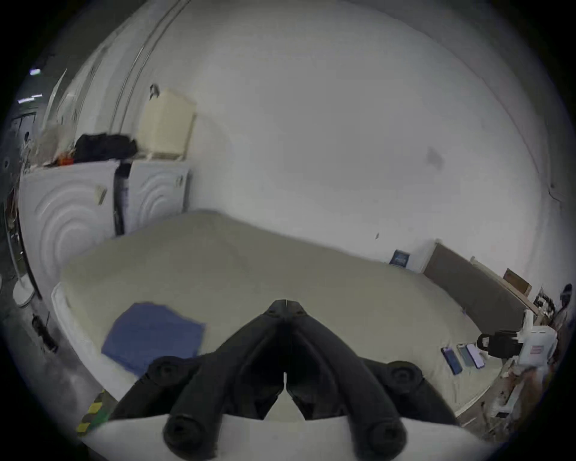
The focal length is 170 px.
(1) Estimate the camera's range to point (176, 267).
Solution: 55.8 cm
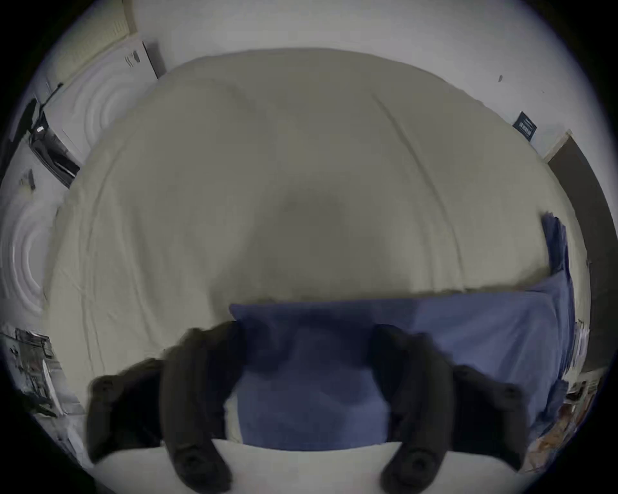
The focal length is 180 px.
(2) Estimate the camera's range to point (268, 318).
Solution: 11.4 cm
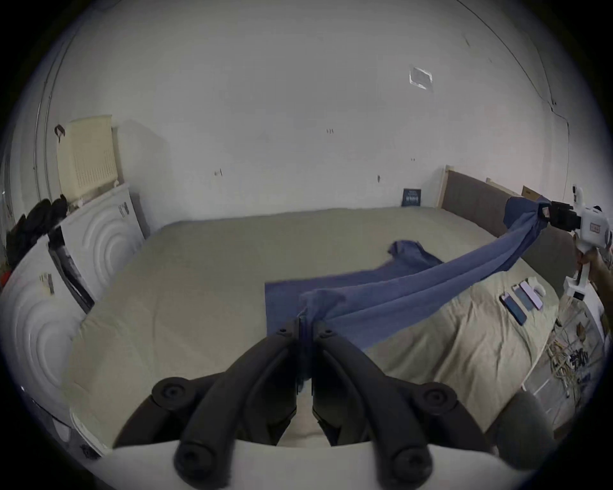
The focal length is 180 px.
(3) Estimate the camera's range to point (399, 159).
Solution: 101.3 cm
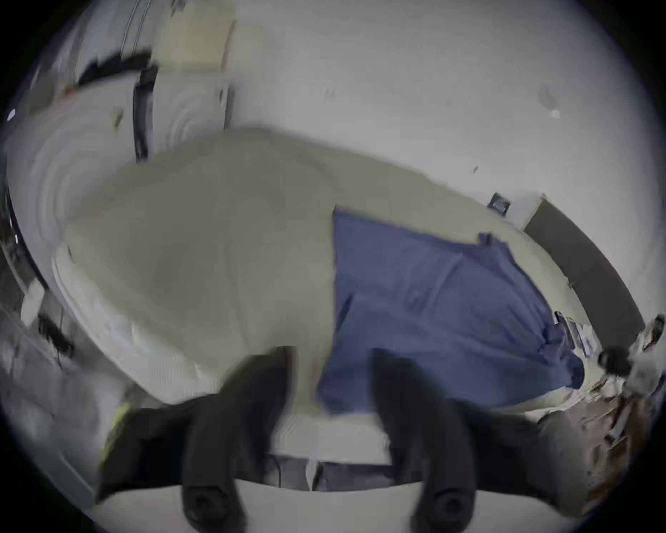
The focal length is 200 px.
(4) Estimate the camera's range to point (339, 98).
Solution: 86.5 cm
